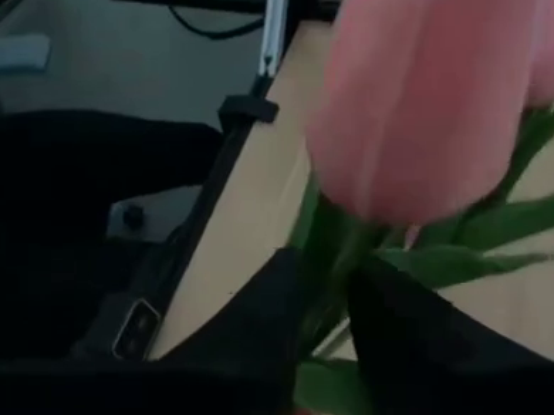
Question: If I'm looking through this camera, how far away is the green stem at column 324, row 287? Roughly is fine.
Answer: 4 inches

